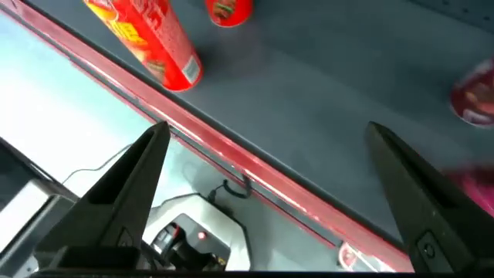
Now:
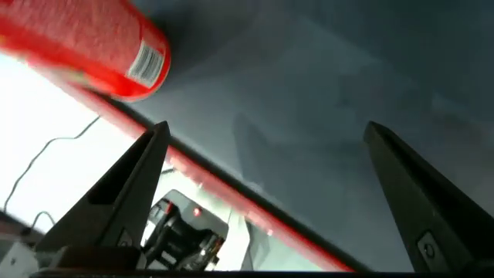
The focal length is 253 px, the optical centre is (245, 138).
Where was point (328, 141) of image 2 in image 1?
[289, 113]
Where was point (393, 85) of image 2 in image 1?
[325, 83]
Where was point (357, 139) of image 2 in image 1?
[306, 111]
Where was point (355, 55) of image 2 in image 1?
[304, 68]
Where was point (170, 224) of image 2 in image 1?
[175, 248]
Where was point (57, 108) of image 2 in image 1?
[85, 142]
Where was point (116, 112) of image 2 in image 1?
[167, 99]
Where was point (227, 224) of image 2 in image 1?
[229, 247]
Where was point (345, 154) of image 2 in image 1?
[299, 120]
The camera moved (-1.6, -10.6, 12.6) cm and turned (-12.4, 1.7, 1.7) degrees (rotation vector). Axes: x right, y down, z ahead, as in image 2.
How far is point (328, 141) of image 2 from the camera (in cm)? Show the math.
Match in image 1: (289, 113)
Lens distortion: small
With the camera's turn undone = (289, 113) rotated by (12.4, -1.7, -1.7) degrees = (282, 55)
Parallax in y = 55 - 141 = -86 px
Pixels from centre = 55 - 138 = -83 px
Depth = (focal length × move down - pixels from centre × move ahead) / parallax = (253 × (-10.6) - (-83) × 12.6) / (-86) = (-2681.8 - (-1045.8)) / (-86) = -1636 / (-86) = 19.0 cm
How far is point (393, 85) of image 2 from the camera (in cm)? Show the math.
Match in image 1: (325, 83)
Lens distortion: small
With the camera's turn undone = (325, 83) rotated by (12.4, -1.7, -1.7) degrees = (320, 20)
Parallax in x = 320 - 393 = -73 px
Pixels from centre = 320 - 245 = 75 px
Depth = (focal length × move right - pixels from centre × move ahead) / parallax = (253 × (-1.6) - 75 × 12.6) / (-73) = (-404.8 - 945) / (-73) = -1349.8 / (-73) = 18.5 cm
